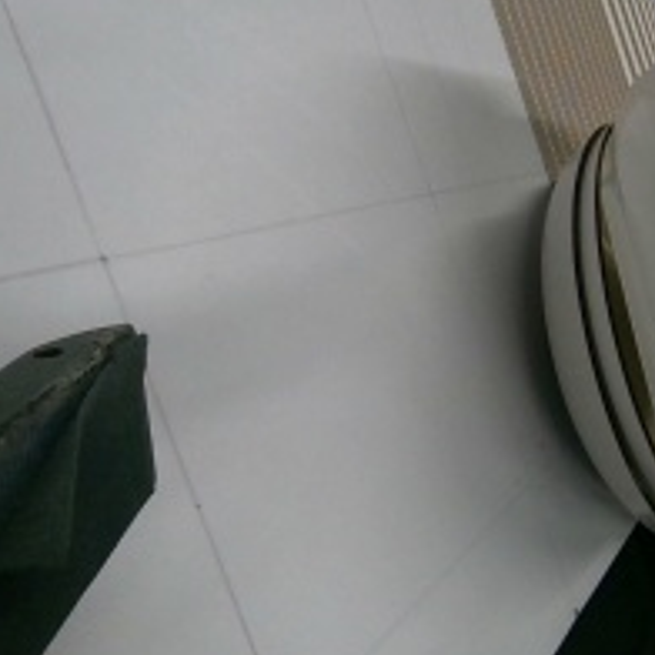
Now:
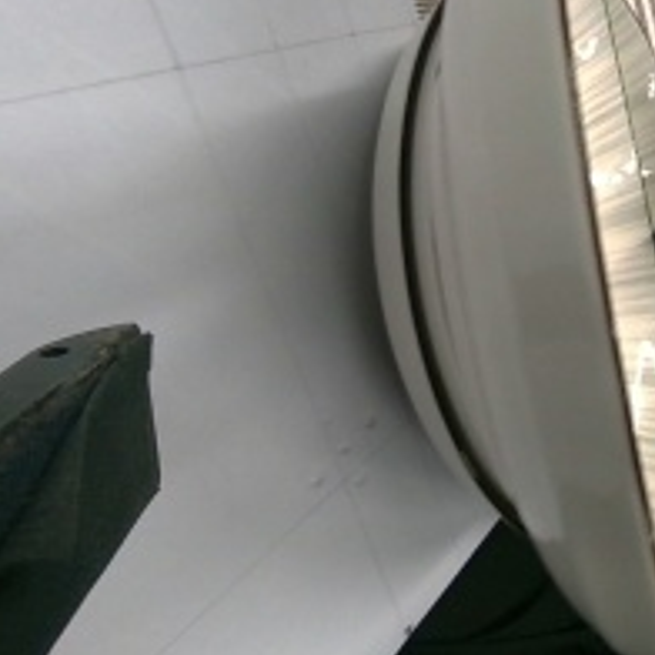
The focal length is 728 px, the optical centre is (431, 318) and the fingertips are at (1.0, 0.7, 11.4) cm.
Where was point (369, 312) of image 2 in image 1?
[533, 368]
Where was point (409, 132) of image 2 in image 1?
[578, 227]
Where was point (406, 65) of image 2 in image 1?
[566, 187]
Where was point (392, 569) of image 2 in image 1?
[564, 558]
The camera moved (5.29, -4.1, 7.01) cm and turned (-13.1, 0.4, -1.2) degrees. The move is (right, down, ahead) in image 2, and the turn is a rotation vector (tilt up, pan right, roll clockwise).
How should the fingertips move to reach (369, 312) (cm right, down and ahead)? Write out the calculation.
In image 1: (533, 368)
Lens distortion: small
Without the rotation = (533, 368) rotated by (13.1, -0.4, 1.2) degrees = (529, 203)
Parallax in x = 529 - 369 = 160 px
Pixels from centre = 529 - 431 = 98 px
Depth = (focal length * move right - pixels from centre * move ahead) / parallax = (728 * 5.29 - 98 * 7.01) / 160 = (3851.12 - 686.98) / 160 = 3164.14 / 160 = 19.8 cm
Right of the camera = (x - centre x) * depth / focal length = (369 - 431) * 19.8 / 728 = -1.7 cm
Down from the camera = (y - centre y) * depth / focal length = (312 - 318) * 19.8 / 728 = -0.2 cm
Offset = (right, down, depth) - fingertips = (-1.7, -0.2, 19.8) - (1.0, 0.7, 11.4) = (-2.7, -0.9, 8.4) cm
Between the fingers? no
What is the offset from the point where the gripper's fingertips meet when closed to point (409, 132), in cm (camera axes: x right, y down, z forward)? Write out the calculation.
In image 1: (578, 227)
Lens distortion: small
Without the rotation = (578, 227) rotated by (13.1, -0.4, 1.2) degrees = (585, 53)
Parallax in x = 585 - 409 = 176 px
Pixels from centre = 585 - 431 = 154 px
Depth = (focal length * move right - pixels from centre * move ahead) / parallax = (728 * 5.29 - 154 * 7.01) / 176 = (3851.12 - 1079.54) / 176 = 2771.58 / 176 = 15.7 cm
Right of the camera = (x - centre x) * depth / focal length = (409 - 431) * 15.7 / 728 = -0.5 cm
Down from the camera = (y - centre y) * depth / focal length = (132 - 318) * 15.7 / 728 = -4.0 cm
Offset = (right, down, depth) - fingertips = (-0.5, -4.0, 15.7) - (1.0, 0.7, 11.4) = (-1.5, -4.7, 4.3) cm
Between the fingers? no
